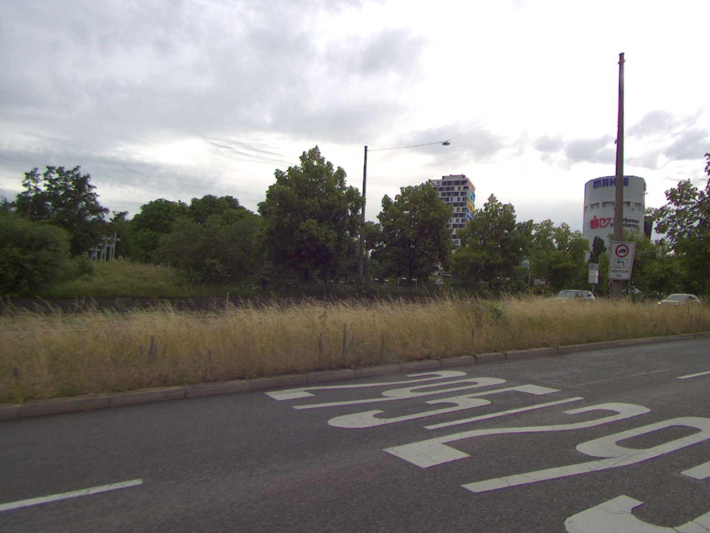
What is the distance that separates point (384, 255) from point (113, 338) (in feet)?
108

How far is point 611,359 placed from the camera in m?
10.2

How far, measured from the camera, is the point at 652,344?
43.4 feet

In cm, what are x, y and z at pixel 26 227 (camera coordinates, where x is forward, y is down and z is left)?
(2428, -192, 1700)

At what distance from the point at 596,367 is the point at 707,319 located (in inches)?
484

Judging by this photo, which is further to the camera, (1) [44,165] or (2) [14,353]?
(1) [44,165]

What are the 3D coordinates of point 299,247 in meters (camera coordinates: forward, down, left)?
(33.55, -1.28, 3.99)

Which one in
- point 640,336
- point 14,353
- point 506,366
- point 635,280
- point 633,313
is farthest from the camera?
point 635,280

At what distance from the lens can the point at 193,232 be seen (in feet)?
127

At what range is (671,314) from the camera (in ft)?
54.3

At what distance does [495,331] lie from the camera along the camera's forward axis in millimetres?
11515

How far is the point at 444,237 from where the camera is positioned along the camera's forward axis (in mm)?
39957

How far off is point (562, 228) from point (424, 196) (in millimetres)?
21525

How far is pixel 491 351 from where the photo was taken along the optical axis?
34.6ft

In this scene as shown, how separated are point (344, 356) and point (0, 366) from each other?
5279 millimetres

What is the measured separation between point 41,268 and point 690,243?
33450 millimetres

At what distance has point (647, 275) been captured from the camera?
63328 millimetres

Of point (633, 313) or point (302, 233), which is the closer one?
point (633, 313)

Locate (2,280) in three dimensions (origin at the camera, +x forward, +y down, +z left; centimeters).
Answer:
(2366, 69, 1779)

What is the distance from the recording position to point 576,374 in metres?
8.44

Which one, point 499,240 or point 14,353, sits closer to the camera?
point 14,353

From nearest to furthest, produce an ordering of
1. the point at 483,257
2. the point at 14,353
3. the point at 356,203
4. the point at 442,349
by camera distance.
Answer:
the point at 14,353
the point at 442,349
the point at 356,203
the point at 483,257

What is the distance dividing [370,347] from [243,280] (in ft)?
79.1
